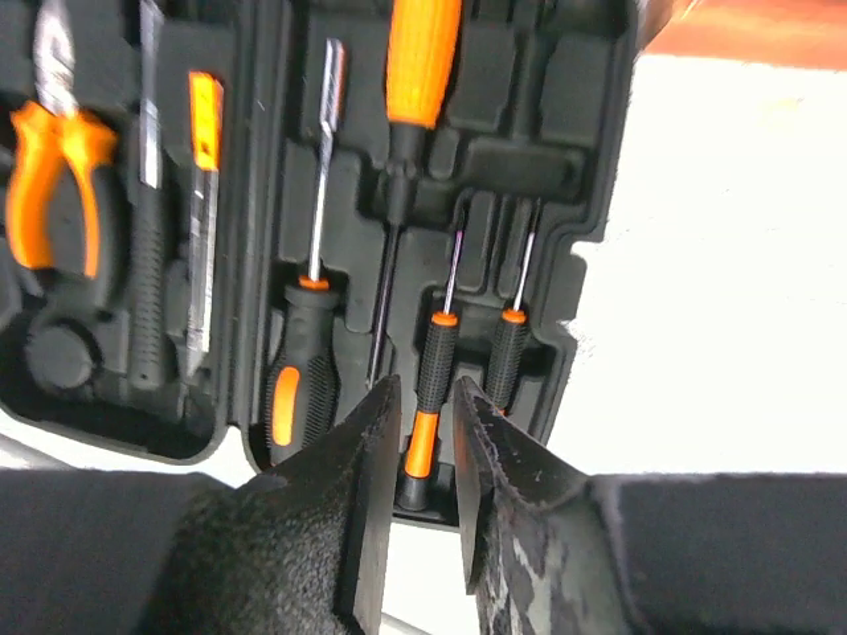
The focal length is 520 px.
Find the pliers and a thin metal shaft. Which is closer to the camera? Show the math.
Pliers: at (57, 135), depth ≈ 24.3 cm
Thin metal shaft: at (336, 56), depth ≈ 21.4 cm
Compare the depths: 21.4 < 24.3
Closer: thin metal shaft
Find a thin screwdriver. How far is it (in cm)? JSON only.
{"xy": [301, 400], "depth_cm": 24.2}
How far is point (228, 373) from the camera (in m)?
0.25
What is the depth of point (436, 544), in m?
0.29
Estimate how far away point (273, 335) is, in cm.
24.7
